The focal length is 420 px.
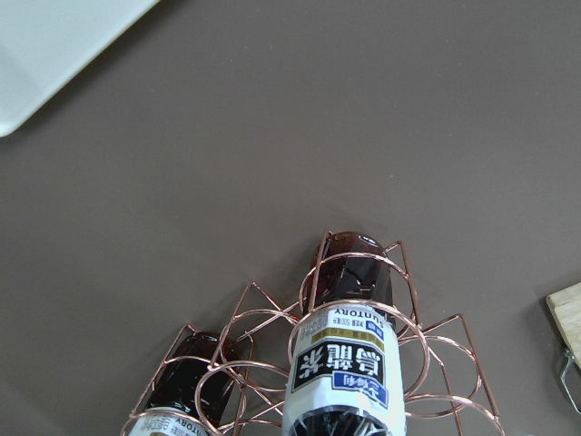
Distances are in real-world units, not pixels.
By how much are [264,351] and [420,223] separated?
0.649 ft

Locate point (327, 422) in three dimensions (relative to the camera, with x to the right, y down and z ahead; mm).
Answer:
(16, 93, 190)

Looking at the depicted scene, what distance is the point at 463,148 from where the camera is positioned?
32.0 cm

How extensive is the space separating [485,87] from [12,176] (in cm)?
38.7

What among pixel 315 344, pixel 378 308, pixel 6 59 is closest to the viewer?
pixel 315 344

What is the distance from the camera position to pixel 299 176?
0.339 m

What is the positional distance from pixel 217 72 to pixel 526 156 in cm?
24.2

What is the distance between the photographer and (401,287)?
0.375 meters

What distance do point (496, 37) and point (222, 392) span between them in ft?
1.133

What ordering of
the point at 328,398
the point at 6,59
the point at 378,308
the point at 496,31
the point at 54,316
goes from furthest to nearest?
the point at 54,316 → the point at 6,59 → the point at 496,31 → the point at 378,308 → the point at 328,398

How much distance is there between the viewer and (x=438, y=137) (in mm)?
318

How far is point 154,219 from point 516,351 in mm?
355

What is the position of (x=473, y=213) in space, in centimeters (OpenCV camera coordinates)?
(14.8, -0.2, 34.1)

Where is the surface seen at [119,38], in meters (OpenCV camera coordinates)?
(-0.125, -0.130, 0.305)

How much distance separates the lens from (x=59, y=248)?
38.5cm

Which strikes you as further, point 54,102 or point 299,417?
point 54,102

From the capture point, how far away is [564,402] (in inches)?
16.49

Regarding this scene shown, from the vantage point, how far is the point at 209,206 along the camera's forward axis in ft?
1.169

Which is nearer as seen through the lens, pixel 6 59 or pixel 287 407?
pixel 287 407

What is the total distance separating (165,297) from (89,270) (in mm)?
75

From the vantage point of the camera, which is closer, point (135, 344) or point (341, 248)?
point (341, 248)

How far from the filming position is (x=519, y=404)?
16.67 inches

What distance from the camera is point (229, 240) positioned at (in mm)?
368
